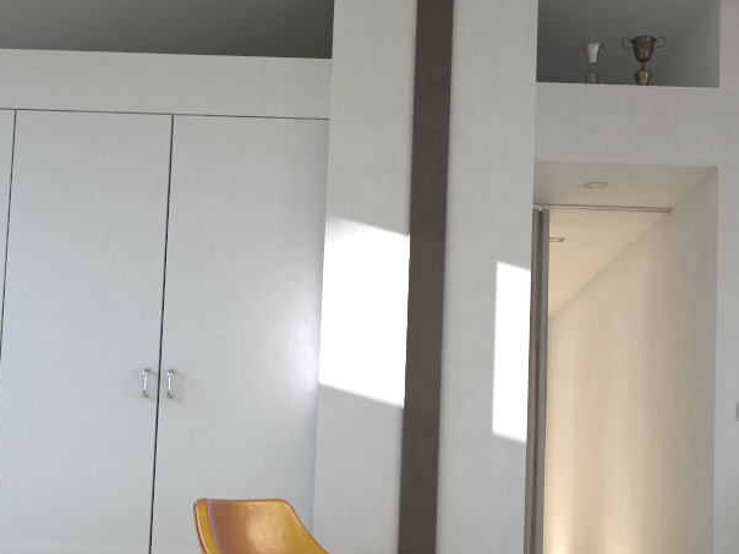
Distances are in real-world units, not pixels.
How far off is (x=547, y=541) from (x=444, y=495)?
5.69m

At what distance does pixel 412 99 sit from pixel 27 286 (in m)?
1.71

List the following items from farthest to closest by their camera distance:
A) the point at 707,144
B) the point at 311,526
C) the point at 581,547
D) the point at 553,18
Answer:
the point at 581,547, the point at 553,18, the point at 707,144, the point at 311,526

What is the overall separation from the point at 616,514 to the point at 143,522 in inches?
142

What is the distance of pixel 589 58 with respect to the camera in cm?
529

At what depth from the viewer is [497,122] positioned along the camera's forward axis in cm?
432

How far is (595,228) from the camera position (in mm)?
6407

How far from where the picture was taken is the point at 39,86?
14.8ft

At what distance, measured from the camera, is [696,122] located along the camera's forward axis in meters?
5.15

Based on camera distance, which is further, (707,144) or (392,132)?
(707,144)

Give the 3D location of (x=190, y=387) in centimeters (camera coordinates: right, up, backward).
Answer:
(-71, -44, -429)

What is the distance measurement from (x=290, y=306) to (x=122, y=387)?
741 mm

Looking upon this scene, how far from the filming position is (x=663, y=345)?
5.88m

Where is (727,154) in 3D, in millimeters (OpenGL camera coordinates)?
(1653, 558, -5121)

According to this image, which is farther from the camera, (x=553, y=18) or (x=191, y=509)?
(x=553, y=18)

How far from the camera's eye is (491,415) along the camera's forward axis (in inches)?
162

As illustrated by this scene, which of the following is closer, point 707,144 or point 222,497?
point 222,497

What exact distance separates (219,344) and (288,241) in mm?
496

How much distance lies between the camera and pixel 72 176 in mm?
4452

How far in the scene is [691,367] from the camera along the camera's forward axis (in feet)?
17.5

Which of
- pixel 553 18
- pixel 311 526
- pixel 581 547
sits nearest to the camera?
pixel 311 526

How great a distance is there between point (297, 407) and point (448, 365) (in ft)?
2.05

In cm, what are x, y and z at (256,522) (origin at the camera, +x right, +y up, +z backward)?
(-40, -86, -374)
